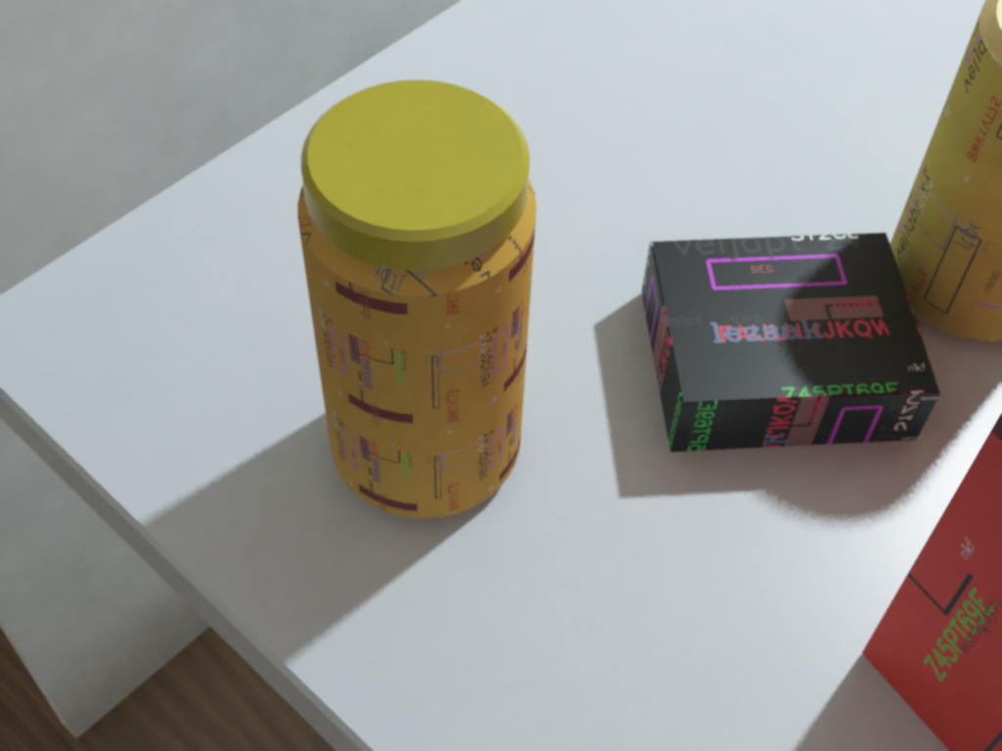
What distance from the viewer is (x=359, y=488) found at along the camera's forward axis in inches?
16.94

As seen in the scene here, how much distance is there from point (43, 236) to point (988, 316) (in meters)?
0.500

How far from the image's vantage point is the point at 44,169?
697mm

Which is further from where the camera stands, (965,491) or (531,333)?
(531,333)

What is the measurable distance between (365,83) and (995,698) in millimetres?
356

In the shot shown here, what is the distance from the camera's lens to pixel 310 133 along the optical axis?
0.348 meters

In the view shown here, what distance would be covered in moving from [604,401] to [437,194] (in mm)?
155

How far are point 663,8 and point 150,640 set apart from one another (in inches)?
28.10

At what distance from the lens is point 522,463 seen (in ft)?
1.485

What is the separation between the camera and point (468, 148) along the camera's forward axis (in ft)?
1.131

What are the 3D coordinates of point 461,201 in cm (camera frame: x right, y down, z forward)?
(-1.0, -4.4, 33.3)

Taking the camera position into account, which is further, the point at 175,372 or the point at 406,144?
the point at 175,372

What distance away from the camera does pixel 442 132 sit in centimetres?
34.8

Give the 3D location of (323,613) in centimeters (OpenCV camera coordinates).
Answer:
(-5.6, 7.6, 41.7)

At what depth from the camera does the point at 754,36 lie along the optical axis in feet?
1.942

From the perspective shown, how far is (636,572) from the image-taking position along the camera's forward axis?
428 millimetres
